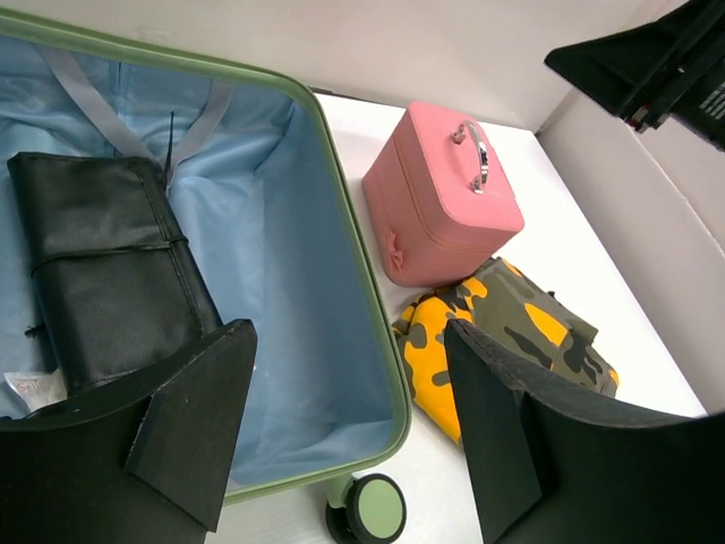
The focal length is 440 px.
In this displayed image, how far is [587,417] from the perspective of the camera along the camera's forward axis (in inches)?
2.55

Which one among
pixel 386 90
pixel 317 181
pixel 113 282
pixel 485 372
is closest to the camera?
pixel 485 372

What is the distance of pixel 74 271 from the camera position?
35.0 centimetres

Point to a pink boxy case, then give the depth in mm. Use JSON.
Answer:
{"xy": [436, 215], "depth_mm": 477}

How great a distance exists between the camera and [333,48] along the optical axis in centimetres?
66.9

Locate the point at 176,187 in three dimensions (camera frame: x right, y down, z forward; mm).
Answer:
(-199, -95, 463)

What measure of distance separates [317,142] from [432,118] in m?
0.15

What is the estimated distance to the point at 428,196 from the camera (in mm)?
490

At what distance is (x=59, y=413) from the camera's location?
0.07 m

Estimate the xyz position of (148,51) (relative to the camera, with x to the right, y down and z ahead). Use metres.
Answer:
(-0.210, -0.220, 0.425)

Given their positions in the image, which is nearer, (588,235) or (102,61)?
(102,61)

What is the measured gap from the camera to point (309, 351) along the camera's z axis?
1.458 ft

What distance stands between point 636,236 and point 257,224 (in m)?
0.72

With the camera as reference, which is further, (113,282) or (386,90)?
(386,90)

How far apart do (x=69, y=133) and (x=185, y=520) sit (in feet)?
1.54

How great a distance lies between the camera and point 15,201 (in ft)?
1.22

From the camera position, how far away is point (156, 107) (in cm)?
46.6

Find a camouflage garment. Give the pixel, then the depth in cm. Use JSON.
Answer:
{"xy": [510, 317], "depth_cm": 57.6}

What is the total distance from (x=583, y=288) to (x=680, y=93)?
49.1cm

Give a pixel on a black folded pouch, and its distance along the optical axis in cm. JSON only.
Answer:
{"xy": [108, 266], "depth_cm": 36.5}
